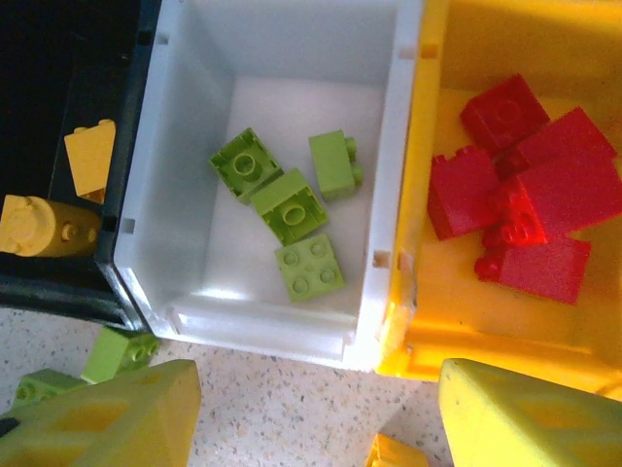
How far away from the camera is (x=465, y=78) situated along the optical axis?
0.212 metres

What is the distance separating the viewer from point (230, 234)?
0.242m

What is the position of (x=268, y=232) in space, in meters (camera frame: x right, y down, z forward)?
(-0.027, -0.003, 0.239)

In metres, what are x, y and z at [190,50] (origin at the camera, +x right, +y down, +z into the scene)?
(-0.061, -0.093, 0.188)

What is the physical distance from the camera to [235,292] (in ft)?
0.782

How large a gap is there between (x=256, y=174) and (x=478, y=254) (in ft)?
0.450

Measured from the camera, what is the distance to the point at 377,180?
15.7 cm

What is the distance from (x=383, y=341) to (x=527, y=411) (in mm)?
103

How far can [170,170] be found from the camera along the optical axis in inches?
7.32

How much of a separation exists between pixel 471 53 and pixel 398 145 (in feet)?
0.255

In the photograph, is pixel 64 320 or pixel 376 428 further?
pixel 64 320

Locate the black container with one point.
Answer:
[58, 146]

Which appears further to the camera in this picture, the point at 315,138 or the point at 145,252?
the point at 315,138

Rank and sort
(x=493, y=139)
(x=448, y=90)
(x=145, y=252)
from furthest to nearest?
(x=448, y=90) > (x=493, y=139) > (x=145, y=252)

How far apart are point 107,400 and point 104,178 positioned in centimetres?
18.3

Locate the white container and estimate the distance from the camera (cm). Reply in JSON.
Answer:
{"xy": [258, 326], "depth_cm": 19.2}

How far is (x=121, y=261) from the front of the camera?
168 millimetres

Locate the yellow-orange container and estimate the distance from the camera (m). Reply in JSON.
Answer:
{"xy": [437, 351], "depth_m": 0.179}

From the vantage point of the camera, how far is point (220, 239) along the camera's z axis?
9.53 inches

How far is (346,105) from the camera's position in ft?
0.789
